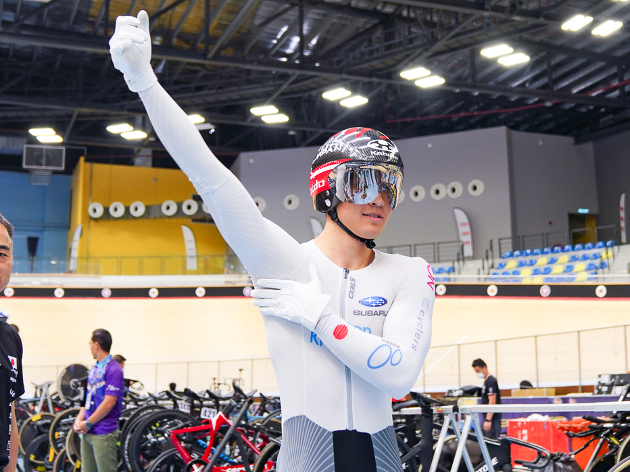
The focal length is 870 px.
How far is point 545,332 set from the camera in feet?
67.6

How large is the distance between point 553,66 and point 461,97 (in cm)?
393

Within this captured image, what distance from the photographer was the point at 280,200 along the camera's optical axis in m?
27.5

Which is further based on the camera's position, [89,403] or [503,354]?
[503,354]

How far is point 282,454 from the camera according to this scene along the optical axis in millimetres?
2226

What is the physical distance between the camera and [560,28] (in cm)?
1655

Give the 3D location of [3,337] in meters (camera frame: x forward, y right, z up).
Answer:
(2.84, -0.99, -0.32)

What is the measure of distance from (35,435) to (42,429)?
6.2 inches

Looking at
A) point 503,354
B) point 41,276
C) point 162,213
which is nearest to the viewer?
point 503,354

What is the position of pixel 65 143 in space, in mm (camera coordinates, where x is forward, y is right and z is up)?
(26531, -7608, 2843)

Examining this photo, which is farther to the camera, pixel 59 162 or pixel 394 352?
pixel 59 162

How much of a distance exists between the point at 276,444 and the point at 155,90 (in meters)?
4.70

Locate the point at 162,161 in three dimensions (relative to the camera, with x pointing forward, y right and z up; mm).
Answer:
(30567, -5354, 2636)

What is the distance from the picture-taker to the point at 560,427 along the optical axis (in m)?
9.07

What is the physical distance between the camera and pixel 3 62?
23157 millimetres

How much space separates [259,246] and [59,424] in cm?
963

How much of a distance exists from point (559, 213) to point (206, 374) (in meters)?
12.6

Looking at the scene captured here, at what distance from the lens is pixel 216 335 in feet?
76.9

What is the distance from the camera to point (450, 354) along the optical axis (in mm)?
17636

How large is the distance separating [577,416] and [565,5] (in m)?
10.9

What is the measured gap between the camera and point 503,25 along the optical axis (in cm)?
1812

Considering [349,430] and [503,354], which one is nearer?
[349,430]

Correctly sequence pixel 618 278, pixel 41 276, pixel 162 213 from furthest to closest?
pixel 162 213
pixel 41 276
pixel 618 278
